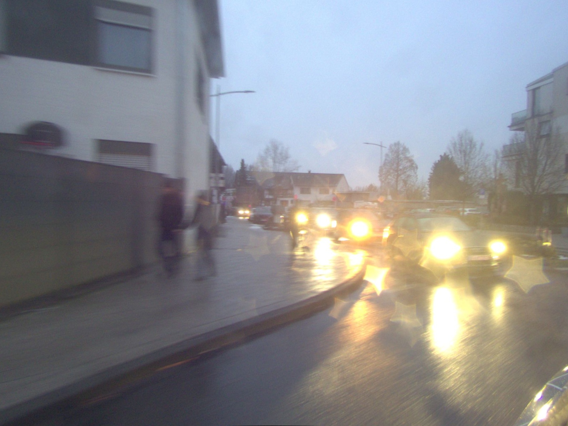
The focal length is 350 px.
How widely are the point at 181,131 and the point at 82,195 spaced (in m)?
4.37

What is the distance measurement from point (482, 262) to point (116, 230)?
7.77m

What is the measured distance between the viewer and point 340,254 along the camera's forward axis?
1086 cm

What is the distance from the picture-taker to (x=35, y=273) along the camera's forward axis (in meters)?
4.53

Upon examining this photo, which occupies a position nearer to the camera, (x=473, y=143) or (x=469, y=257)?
(x=469, y=257)

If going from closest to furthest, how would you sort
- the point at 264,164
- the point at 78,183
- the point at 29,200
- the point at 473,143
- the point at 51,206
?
the point at 29,200 → the point at 51,206 → the point at 78,183 → the point at 264,164 → the point at 473,143

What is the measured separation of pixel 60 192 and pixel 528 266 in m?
10.5

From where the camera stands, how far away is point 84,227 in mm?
5358

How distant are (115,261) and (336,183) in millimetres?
73724

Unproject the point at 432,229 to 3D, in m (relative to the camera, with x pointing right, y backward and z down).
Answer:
(3.94, -9.48, 0.42)

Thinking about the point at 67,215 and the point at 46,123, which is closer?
the point at 67,215

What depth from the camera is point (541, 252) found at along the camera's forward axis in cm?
1055

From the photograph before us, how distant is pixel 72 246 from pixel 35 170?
1.19m

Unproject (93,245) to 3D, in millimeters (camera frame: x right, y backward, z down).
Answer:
(-3029, -5546, 498)

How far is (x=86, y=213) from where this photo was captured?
5.41 metres

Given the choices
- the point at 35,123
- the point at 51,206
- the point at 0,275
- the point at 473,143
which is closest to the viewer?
the point at 0,275

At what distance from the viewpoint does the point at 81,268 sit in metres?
5.34

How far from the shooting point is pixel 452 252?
326 inches

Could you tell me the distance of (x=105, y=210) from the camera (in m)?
5.82

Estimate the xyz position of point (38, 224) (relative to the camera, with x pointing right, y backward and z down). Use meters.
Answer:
(-3.24, -4.56, 0.14)

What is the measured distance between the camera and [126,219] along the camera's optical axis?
6425 mm

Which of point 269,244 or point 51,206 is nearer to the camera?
point 51,206

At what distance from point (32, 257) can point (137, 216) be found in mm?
2292
